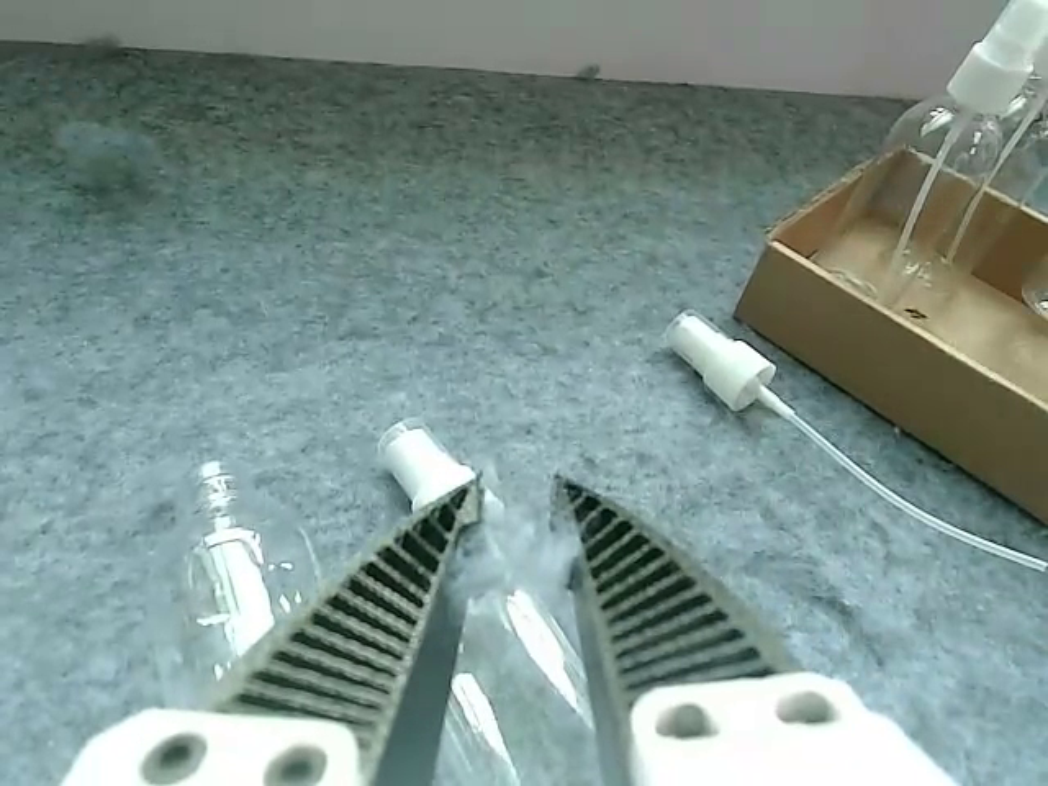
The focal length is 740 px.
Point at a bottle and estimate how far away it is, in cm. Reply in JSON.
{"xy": [940, 151], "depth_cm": 28.6}
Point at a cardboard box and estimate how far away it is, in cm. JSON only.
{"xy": [955, 367], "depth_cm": 27.0}
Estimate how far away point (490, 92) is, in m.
0.425
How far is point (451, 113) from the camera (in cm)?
39.9
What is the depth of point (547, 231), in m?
0.344
